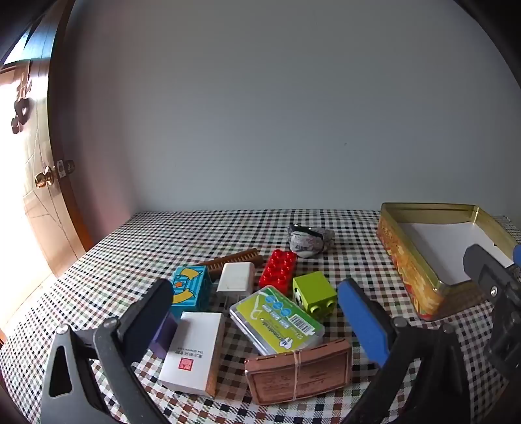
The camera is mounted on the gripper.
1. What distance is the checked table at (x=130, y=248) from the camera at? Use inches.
I'd say 13 inches.
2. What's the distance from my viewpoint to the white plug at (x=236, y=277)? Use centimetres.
Close to 21 centimetres.
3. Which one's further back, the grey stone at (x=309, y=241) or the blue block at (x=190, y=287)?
The grey stone is further away.
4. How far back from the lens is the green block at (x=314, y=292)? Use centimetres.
Somewhere near 17 centimetres.
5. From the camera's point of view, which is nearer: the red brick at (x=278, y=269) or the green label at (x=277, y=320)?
The closer one is the green label.
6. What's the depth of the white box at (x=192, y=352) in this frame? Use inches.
I'd estimate 5 inches.
